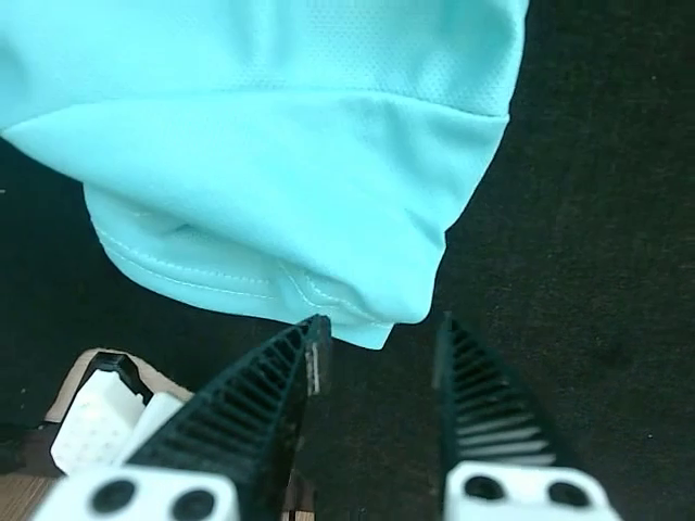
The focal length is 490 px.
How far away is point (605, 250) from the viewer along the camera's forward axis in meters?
0.17

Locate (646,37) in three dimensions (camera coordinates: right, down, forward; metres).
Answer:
(0.081, -0.063, 0.138)

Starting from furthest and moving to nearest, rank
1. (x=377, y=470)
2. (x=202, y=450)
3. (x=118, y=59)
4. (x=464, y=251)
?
1. (x=377, y=470)
2. (x=464, y=251)
3. (x=118, y=59)
4. (x=202, y=450)

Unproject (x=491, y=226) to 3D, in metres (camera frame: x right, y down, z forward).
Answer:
(0.045, -0.012, 0.169)

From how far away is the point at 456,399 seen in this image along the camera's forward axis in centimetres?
9.5

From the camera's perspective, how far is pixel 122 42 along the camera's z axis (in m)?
0.13

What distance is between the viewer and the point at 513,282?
179mm

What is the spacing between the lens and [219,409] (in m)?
0.10

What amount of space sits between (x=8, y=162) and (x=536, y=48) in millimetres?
179

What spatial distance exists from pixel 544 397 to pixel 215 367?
139 millimetres

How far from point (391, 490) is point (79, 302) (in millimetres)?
164

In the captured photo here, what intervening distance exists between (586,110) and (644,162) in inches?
1.03

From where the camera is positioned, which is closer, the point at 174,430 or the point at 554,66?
the point at 174,430

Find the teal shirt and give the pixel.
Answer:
(273, 142)

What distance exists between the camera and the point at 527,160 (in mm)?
157

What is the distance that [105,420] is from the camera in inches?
8.39

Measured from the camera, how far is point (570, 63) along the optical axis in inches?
5.61

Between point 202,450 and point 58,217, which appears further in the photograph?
point 58,217
